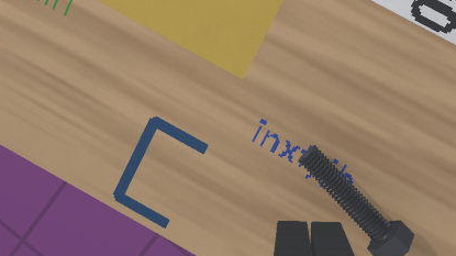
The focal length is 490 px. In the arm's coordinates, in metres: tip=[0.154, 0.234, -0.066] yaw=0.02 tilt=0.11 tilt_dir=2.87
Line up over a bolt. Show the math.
Bolt: at (366, 215)
Spot straight below the gripper: (311, 216)
Offset right in the image ≈ 0.017 m
Offset up in the image ≈ 0.005 m
Image right, in the arm's axes = (cos(yaw), sin(yaw)) = (cos(0.02), sin(0.02)) = (1.000, 0.020)
Image up, in the arm's axes = (-sin(yaw), cos(yaw)) = (-0.020, 1.000)
Move = offset right × image right + offset up × image up = 0.017 × (1.000, 0.020) + 0.005 × (-0.020, 1.000) = (0.017, 0.005) m
New position = tip + move = (0.154, 0.234) + (0.017, 0.005) = (0.171, 0.239) m
Length of the move = √(0.017² + 0.005²) = 0.018 m
Lined up to begin with (within 0.02 m)? 0.018 < 0.02, so yes
